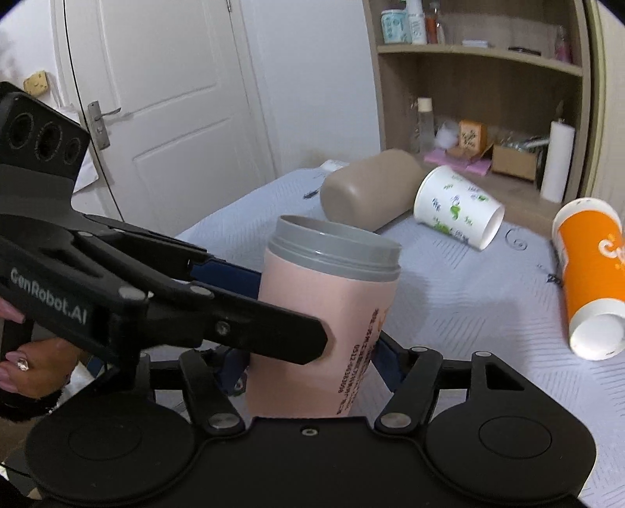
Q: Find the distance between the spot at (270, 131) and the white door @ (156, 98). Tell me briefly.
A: ~63.0 cm
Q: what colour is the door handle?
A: grey, metallic
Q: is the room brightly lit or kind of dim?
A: kind of dim
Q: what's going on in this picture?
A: a black hand-held gripper is holding a pink cup with a grey top over a bed or table covered in pale fabric, with other cups lying around and shelves and a door behind.
